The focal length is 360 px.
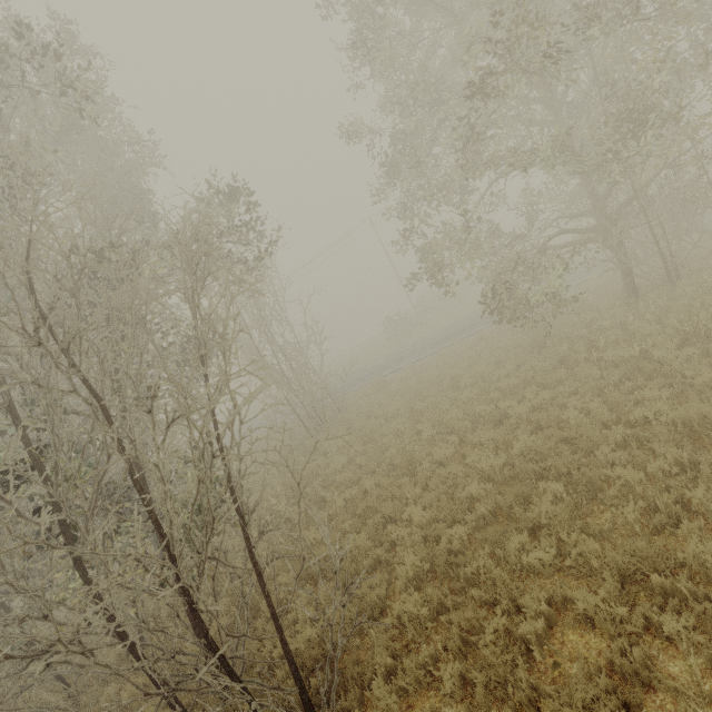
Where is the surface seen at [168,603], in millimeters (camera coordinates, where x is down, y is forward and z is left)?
(2868, 4125, 2172)

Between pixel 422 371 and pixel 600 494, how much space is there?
13.3 metres

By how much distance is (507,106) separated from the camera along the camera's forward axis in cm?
1089

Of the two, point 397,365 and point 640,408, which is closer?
point 640,408

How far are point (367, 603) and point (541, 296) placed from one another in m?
10.8

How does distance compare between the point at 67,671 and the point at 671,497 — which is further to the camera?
the point at 67,671

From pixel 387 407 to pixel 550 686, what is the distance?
40.3 feet

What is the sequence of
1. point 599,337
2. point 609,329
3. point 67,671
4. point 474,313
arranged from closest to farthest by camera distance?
point 67,671, point 599,337, point 609,329, point 474,313

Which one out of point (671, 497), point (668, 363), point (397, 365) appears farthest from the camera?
point (397, 365)

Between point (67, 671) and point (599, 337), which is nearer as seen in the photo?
point (67, 671)

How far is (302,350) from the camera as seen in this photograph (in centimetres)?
1777

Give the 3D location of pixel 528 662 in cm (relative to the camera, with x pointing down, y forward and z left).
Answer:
(378, 439, -213)

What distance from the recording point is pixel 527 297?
40.2ft

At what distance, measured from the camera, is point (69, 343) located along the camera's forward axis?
4062mm

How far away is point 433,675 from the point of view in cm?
488

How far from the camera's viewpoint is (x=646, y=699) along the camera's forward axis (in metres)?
3.65

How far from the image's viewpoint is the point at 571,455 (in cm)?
705

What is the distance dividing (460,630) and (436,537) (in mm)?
1849

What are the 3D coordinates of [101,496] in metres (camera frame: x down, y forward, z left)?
(3.03, 7.66, 5.47)

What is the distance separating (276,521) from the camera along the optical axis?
1098 cm

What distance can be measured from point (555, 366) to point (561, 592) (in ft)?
27.1

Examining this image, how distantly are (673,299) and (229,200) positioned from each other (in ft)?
46.1

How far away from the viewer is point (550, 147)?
8758 mm
